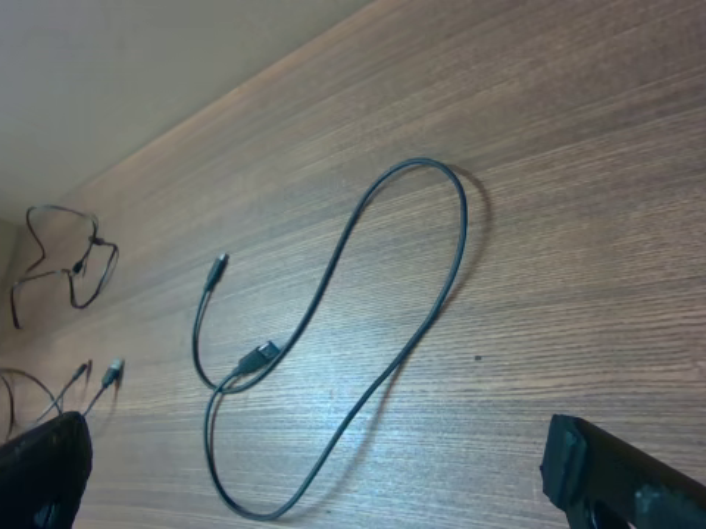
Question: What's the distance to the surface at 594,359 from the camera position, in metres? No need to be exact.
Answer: 0.25

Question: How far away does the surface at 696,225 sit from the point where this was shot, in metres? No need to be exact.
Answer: 0.25

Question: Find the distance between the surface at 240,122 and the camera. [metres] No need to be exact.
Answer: 0.54

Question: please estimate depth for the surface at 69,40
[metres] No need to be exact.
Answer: 0.52

